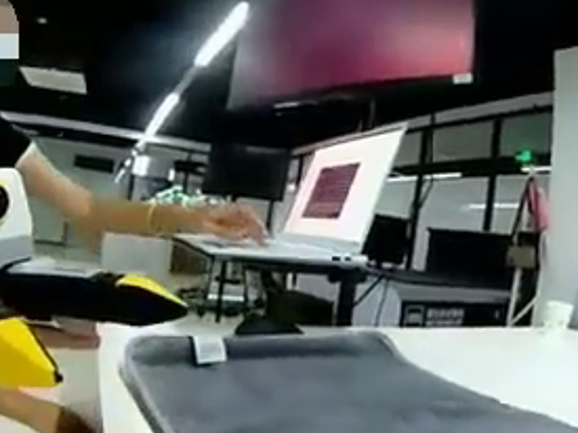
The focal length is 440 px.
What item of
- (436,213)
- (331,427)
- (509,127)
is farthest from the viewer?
(436,213)

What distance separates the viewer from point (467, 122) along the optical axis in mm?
4243

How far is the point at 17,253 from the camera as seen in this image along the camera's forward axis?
0.25m

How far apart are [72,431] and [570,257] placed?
2851 millimetres

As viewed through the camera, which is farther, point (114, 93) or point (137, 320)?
point (114, 93)

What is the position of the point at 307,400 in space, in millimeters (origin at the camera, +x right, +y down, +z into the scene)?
(14, 161, 368)

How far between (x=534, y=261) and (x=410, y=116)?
113.35 inches

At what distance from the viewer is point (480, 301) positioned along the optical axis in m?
2.59

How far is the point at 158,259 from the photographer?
13.108ft

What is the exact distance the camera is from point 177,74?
4.60 meters

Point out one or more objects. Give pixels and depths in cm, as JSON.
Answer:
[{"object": "laptop", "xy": [322, 204], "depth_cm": 87.8}]

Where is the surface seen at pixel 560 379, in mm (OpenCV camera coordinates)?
(372, 224, 504)

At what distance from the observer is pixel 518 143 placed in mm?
3652

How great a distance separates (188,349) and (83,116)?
19.323 feet

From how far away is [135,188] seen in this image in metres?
5.65

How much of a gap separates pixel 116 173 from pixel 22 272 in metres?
5.81

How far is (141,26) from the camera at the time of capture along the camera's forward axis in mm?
3646

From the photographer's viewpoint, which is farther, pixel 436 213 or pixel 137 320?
pixel 436 213
